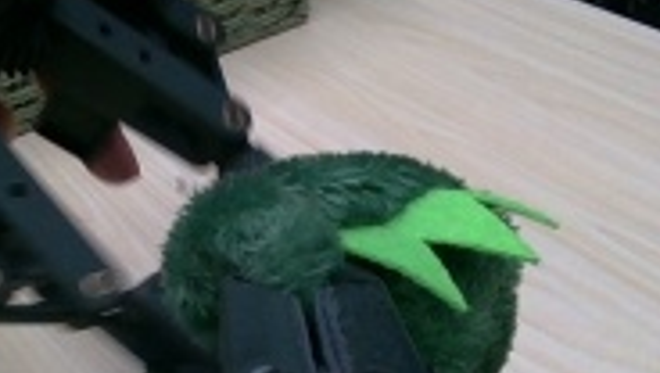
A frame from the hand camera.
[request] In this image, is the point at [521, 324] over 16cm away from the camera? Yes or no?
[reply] yes
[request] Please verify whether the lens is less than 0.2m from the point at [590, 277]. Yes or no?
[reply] no
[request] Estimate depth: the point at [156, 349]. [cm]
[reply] 14.8cm
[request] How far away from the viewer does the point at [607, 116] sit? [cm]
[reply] 42.2cm
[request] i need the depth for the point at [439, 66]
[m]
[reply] 0.457m
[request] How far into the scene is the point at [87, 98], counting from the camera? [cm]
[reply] 18.1cm
